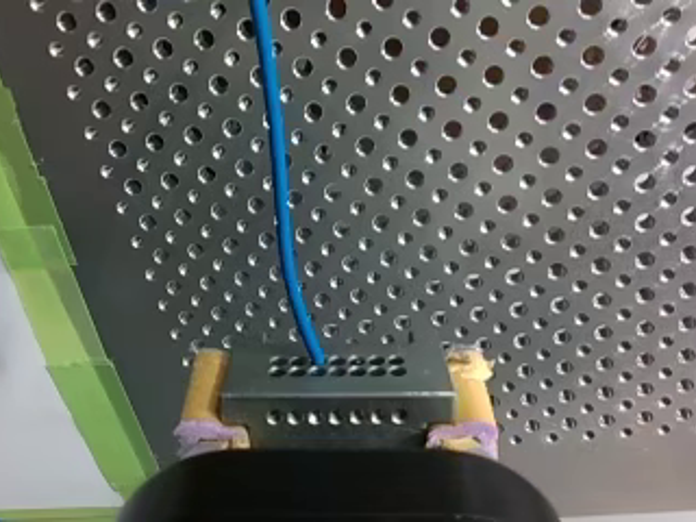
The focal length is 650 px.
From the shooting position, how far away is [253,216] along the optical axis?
1.075 feet

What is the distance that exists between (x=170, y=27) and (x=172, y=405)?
222 millimetres

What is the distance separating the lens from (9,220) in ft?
1.132

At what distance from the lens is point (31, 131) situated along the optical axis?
1.044ft

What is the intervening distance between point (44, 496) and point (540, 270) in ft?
1.228

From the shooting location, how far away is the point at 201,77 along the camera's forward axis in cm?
29.6

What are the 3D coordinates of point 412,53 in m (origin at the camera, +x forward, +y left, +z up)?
(0.281, -0.027, 0.088)

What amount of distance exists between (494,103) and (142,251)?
0.630ft

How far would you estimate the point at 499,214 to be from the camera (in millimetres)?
313

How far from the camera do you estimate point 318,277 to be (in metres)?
0.341

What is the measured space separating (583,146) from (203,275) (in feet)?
0.648

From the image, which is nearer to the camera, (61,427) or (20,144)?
(20,144)

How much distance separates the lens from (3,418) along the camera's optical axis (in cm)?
42.1

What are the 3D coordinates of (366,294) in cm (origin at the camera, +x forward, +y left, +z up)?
(34.4, -1.0, -1.8)

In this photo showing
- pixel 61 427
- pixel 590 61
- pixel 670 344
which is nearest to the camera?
pixel 590 61

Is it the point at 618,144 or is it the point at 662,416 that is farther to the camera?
the point at 662,416

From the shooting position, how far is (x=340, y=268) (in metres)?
0.337
